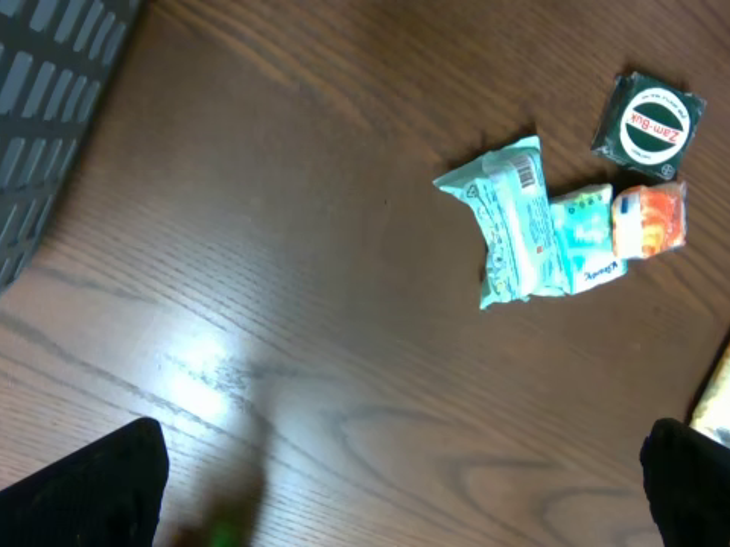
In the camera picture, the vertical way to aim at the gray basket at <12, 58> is up.
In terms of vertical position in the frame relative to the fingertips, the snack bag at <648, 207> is further up.
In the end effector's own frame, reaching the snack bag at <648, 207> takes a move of 17.8 cm right, 4.0 cm down and 26.8 cm forward.
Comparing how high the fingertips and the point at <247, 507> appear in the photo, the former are higher.
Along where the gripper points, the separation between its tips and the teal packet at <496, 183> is 27.0 cm.
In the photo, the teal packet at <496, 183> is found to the right of the gripper.
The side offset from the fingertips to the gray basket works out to 15.9 cm left.
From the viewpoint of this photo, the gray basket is 20.1 cm away.
